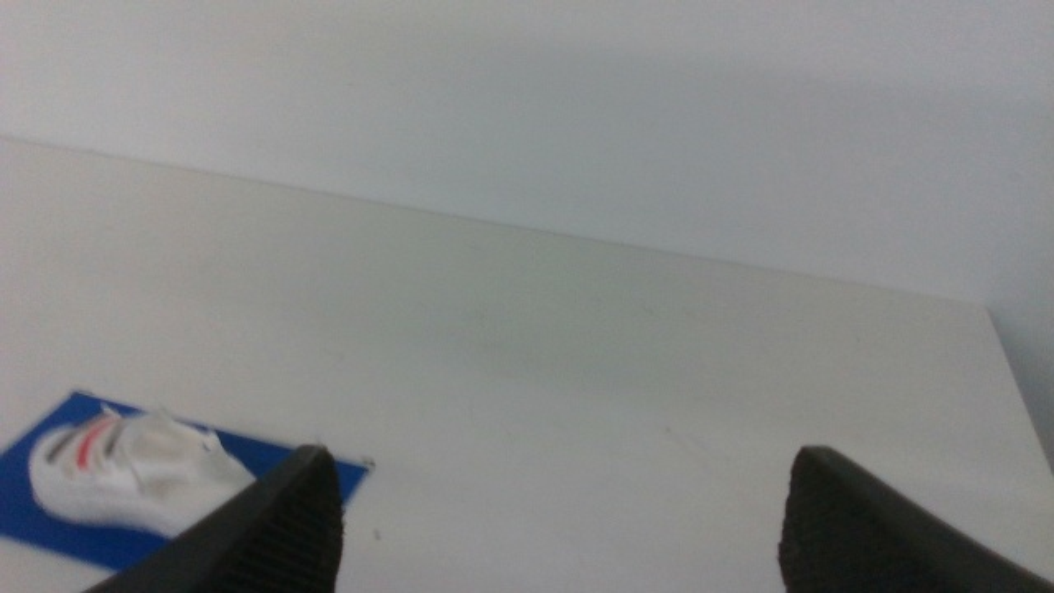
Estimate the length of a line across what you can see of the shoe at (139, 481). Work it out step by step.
Physical size ≈ 5.8 cm
Endpoints: (133, 528), (150, 412)
Size in pixels = √((150 - 133)² + (528 - 412)²) = 117 px
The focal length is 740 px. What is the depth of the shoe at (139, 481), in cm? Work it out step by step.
Depth = focal length × physical size / size in pixels = 740 × 5.8 / 117 = 36.7 cm
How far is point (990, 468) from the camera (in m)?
0.442
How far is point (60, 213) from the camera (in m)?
0.703
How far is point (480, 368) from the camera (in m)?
0.515
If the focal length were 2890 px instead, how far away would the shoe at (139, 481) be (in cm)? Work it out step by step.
Depth = focal length × physical size / size in pixels = 2890 × 5.8 / 117 = 143.3 cm
